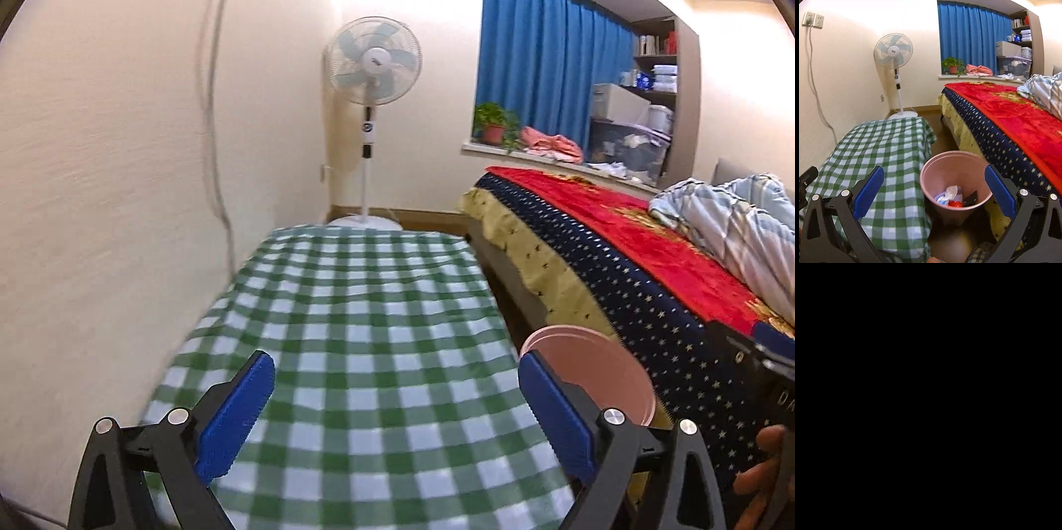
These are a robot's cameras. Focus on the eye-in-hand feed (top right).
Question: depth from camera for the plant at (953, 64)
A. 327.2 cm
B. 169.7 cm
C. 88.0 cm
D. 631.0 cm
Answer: B

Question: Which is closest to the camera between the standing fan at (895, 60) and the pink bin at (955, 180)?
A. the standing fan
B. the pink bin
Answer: B

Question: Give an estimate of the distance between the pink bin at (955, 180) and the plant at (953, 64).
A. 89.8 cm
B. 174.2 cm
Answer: B

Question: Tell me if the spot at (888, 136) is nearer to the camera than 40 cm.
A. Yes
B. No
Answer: B

